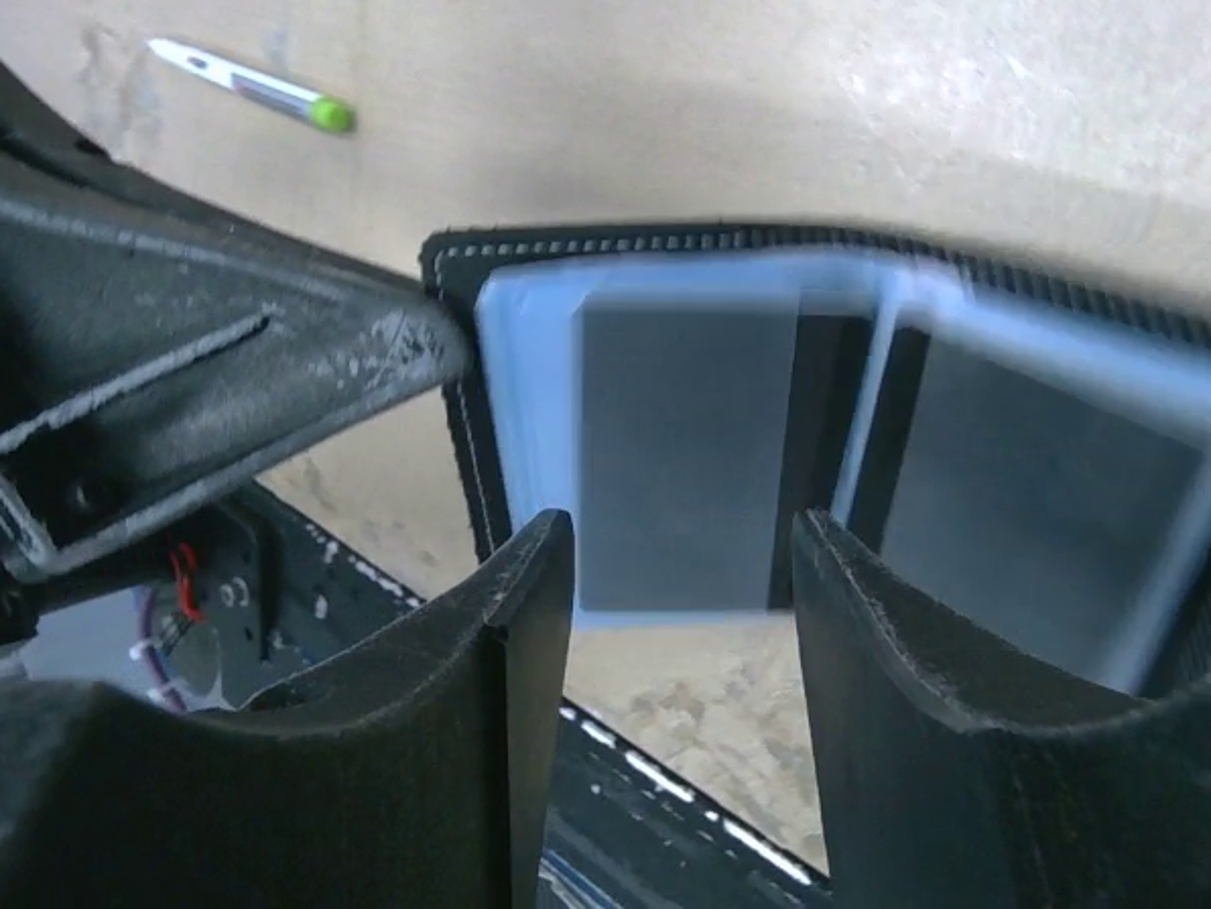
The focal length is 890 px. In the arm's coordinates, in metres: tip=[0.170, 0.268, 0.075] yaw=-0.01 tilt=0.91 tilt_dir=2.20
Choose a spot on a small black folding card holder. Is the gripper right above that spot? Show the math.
Small black folding card holder: at (838, 334)
Spot straight below the gripper: (697, 519)
Offset right in the picture ≈ 0.022 m
Offset up in the picture ≈ 0.032 m
Picture right, in the arm's axes = (cos(yaw), sin(yaw)) = (cos(-0.01), sin(-0.01)) = (1.000, -0.010)
Picture up, in the arm's axes = (-sin(yaw), cos(yaw)) = (0.010, 1.000)
Move = offset right × picture right + offset up × picture up = 0.022 × (1.000, -0.010) + 0.032 × (0.010, 1.000) = (0.022, 0.032) m
New position = tip + move = (0.170, 0.268) + (0.022, 0.032) = (0.192, 0.300) m
Length of the move = √(0.022² + 0.032²) = 0.039 m
Lined up (within 0.02 m)? 0.039 ≥ 0.02, so no
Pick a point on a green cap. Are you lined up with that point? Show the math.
Green cap: at (330, 114)
Spot straight below the gripper: (697, 519)
Offset right in the picture ≈ -0.186 m
Offset up in the picture ≈ 0.088 m
Picture right, in the arm's axes = (cos(yaw), sin(yaw)) = (cos(-0.01), sin(-0.01)) = (1.000, -0.010)
Picture up, in the arm's axes = (-sin(yaw), cos(yaw)) = (0.010, 1.000)
Move = offset right × picture right + offset up × picture up = -0.186 × (1.000, -0.010) + 0.088 × (0.010, 1.000) = (-0.185, 0.090) m
New position = tip + move = (0.170, 0.268) + (-0.185, 0.090) = (-0.015, 0.358) m
Length of the move = √((-0.185)² + 0.090²) = 0.206 m
Lined up (within 0.02 m)? 0.206 ≥ 0.02, so no
